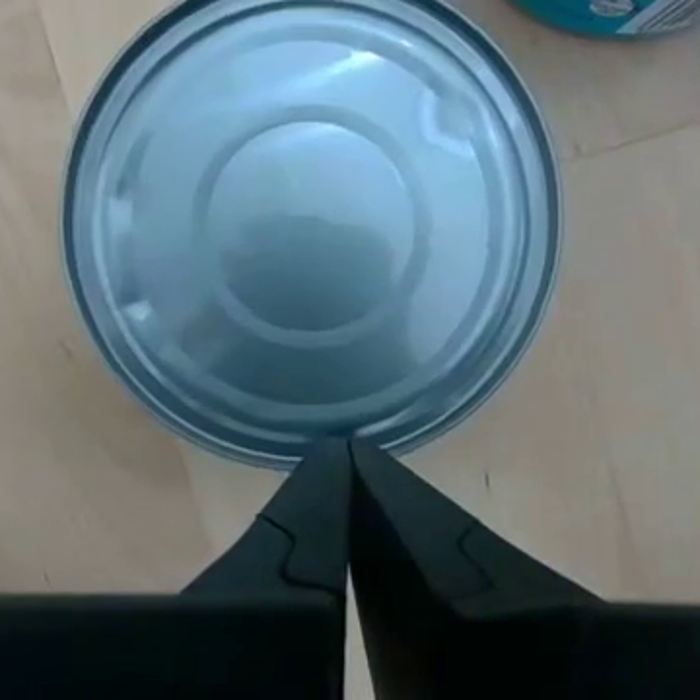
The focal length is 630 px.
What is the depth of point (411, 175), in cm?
11.3
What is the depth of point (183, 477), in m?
0.148
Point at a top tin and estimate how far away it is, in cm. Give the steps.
Position in the image: (314, 175)
Edges: (65, 233), (559, 233)
Span in the image = 559 − 65 = 494 px
Actual span ≈ 8.8 cm
Distance from the camera = focal length × actual span / span in the image = 630 × 8.8 / 494 = 11.2 cm
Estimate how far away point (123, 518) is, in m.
0.149
